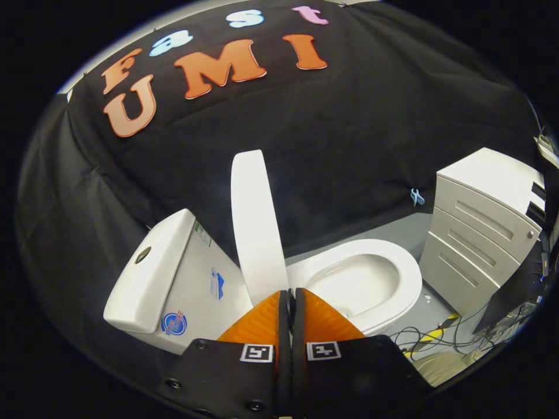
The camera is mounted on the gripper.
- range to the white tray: White tray not visible.
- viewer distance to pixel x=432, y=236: 21.2in.
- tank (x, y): x=163, y=273
